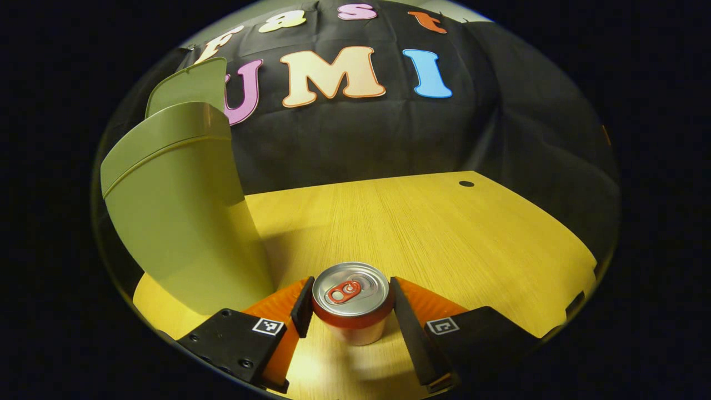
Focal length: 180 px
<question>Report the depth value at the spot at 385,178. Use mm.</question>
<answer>roughly 675 mm</answer>
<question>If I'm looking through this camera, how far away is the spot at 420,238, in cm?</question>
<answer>roughly 30.8 cm</answer>
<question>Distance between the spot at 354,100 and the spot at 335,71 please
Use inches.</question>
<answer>roughly 6.0 in</answer>
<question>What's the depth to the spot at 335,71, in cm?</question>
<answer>roughly 45.3 cm</answer>
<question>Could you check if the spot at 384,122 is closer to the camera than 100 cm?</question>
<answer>yes</answer>
